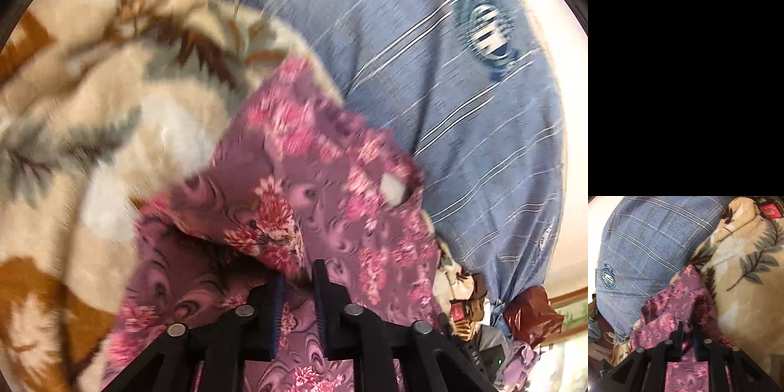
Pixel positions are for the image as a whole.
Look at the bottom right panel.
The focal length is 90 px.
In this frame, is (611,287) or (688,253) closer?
(688,253)

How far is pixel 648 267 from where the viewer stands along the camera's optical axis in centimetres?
28.9

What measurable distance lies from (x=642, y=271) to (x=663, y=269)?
3.29 inches

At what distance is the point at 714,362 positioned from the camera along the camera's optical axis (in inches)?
1.86

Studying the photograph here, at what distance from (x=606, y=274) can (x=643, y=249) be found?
26.7cm

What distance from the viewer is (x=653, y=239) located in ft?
0.778

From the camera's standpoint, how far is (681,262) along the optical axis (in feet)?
0.869

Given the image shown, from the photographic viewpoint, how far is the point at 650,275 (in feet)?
0.996

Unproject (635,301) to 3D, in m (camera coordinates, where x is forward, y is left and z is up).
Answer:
(0.375, 0.229, -0.030)

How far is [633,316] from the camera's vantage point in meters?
0.426

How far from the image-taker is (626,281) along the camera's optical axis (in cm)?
33.3

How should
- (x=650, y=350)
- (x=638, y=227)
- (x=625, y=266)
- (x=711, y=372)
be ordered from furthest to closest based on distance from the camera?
1. (x=625, y=266)
2. (x=638, y=227)
3. (x=650, y=350)
4. (x=711, y=372)

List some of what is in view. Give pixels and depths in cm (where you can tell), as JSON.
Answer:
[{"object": "blue striped pillow", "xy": [645, 248], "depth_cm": 25.6}, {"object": "round teal crest", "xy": [607, 278], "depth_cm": 33.6}, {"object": "cream plush blanket", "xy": [751, 286]}]

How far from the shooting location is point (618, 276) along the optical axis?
1.063ft

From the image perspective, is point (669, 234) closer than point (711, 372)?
No

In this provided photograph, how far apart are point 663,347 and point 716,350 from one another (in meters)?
0.043

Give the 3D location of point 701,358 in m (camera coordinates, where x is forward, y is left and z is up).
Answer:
(0.060, -0.012, -0.051)

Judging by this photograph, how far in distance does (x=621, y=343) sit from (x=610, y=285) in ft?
1.267
